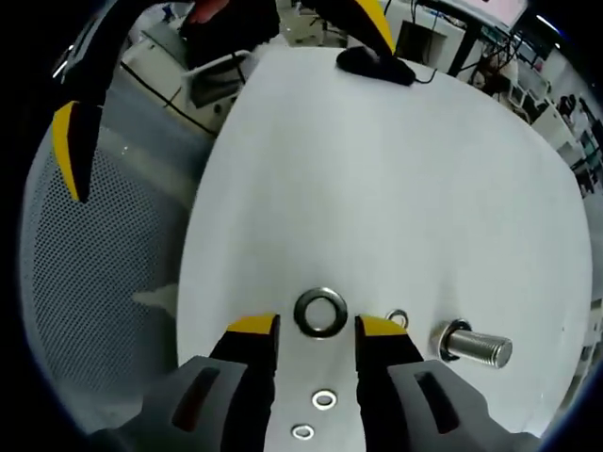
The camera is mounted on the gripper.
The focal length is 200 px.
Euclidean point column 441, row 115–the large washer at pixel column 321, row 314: 26.4 centimetres
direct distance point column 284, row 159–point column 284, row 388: 18.4 centimetres
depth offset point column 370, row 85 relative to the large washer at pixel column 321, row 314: 6.7 centimetres
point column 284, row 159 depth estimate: 16.4 centimetres
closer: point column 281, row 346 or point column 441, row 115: Point column 281, row 346
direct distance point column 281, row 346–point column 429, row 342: 11.2 centimetres
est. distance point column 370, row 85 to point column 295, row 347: 28.8 centimetres
